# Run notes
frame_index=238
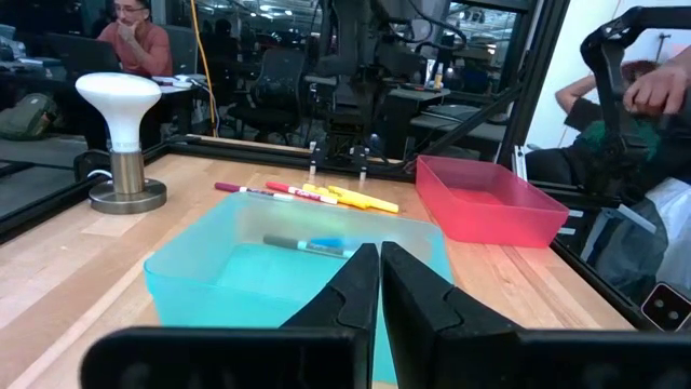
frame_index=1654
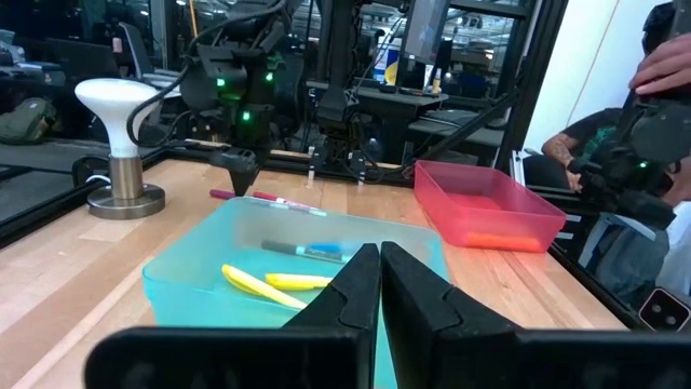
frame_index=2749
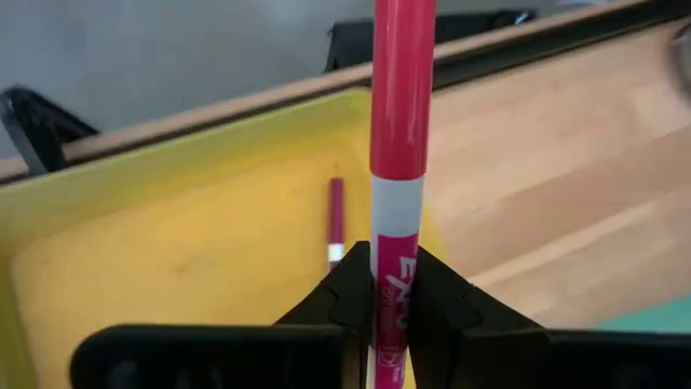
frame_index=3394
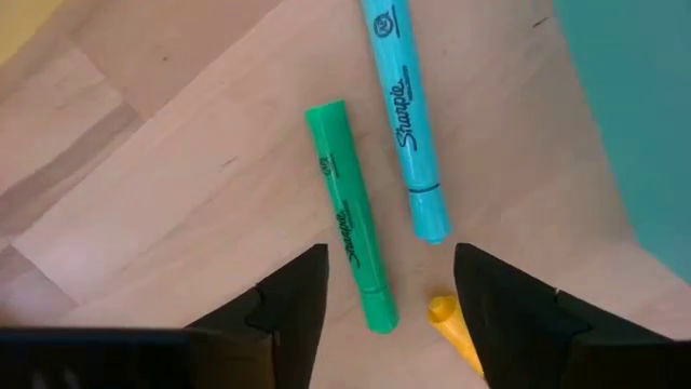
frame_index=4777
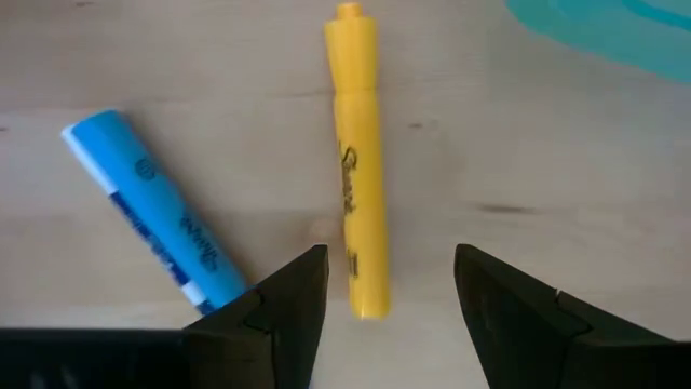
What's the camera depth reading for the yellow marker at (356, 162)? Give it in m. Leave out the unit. 0.14
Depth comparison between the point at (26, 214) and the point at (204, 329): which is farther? point at (26, 214)
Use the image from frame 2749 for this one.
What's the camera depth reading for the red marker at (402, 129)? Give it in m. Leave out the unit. 0.07
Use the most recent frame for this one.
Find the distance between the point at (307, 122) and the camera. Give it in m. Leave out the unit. 0.15
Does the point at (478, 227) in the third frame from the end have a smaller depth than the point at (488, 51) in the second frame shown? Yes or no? Yes.
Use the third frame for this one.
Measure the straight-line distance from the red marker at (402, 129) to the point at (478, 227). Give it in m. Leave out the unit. 0.22
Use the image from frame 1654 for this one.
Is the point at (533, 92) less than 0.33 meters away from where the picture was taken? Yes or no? No.
